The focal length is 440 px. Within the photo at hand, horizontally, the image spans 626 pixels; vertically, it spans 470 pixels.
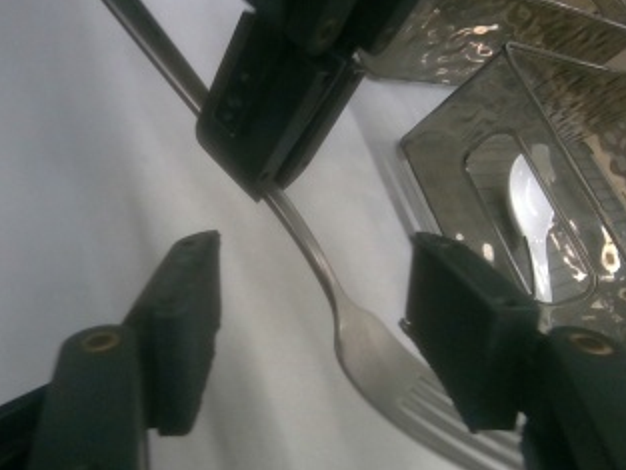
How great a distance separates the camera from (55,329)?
0.417 feet

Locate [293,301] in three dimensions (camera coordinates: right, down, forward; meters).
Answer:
(-0.009, 0.027, 0.179)

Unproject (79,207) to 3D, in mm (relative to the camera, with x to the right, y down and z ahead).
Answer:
(-83, -10, 146)

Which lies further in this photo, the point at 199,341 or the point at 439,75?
the point at 439,75

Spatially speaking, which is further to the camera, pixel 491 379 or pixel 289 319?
pixel 289 319

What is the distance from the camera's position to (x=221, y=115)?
0.104m

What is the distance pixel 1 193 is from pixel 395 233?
174 mm

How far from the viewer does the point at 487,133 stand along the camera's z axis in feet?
0.714

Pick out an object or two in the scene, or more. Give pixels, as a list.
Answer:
- tines (441, 415)

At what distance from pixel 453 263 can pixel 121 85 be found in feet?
0.518

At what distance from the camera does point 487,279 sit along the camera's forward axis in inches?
3.12

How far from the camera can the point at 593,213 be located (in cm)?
18.6

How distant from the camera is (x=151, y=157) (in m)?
0.171

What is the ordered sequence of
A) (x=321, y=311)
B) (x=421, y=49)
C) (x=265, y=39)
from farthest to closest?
(x=421, y=49)
(x=321, y=311)
(x=265, y=39)

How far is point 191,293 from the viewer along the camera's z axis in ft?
0.237

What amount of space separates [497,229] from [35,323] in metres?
0.200

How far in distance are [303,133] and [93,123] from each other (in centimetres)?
10.1

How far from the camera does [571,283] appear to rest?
0.647 ft
